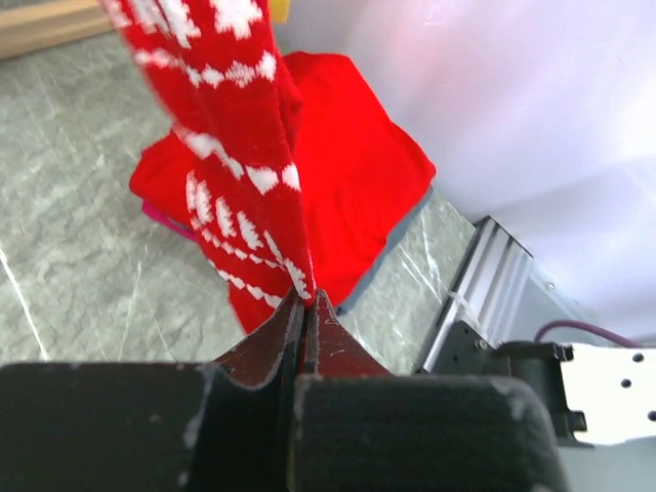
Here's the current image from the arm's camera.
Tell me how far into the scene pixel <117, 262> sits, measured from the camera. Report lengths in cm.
32.4
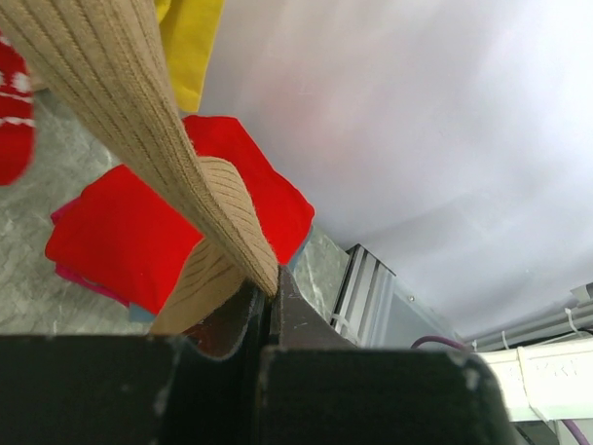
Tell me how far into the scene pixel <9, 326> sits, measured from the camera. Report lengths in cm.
30.6
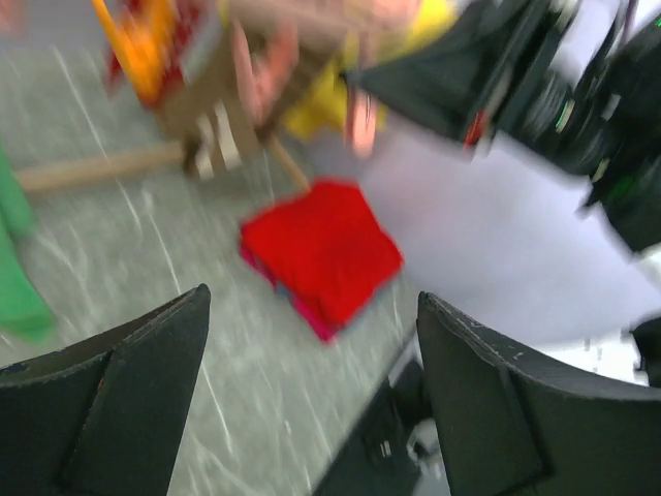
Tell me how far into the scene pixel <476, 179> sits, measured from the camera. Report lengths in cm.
72.0
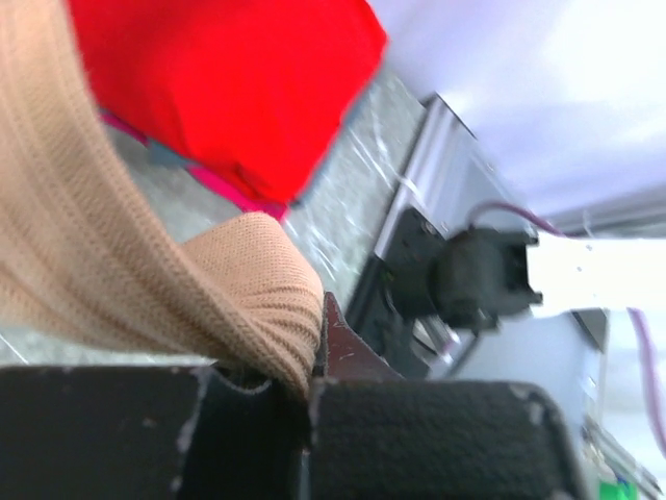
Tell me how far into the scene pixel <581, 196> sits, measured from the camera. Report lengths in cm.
61.9
